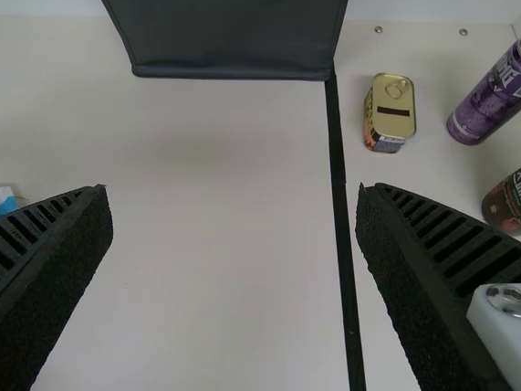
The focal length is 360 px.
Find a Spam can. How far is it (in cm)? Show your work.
Position in the image: (390, 102)
Opposite edges: (390, 74), (390, 153)
Size in the image = 153 - 74 = 79 px
Real size ≈ 10.9 cm
Depth = focal length · real size / size in the image = 360 · 10.9 / 79 = 49.7 cm
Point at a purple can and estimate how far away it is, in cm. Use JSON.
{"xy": [519, 76], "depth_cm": 37.9}
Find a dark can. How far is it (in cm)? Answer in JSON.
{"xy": [515, 206], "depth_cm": 39.2}
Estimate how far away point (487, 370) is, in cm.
5.5
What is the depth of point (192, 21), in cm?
44.8
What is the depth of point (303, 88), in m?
0.533
